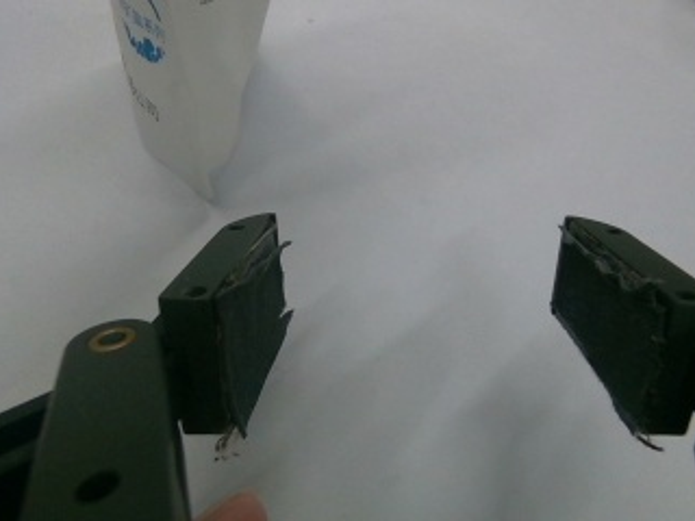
Estimate how far from the lens the surface at (678, 350) is. I need it in millimeters. Roughly is fine. Just the number.
67
Depth reading at the surface at (531, 298) in millimeters? Roughly is fine. Just the number.
132
Distance from camera: which is greater, the surface at (674, 215) or the surface at (229, 81)?
surface at (674, 215)
What's the distance from my viewpoint to the surface at (307, 426) in millimeters? Roughly is fine. Just the number.
108
Tell me the distance between the surface at (674, 215) and the surface at (531, 298). I need it in millimeters. Roughly is fine. Just the number.
71
Estimate the distance between the camera and the surface at (635, 51). I need it in millimeters. Roughly is fine. Just the number.
213
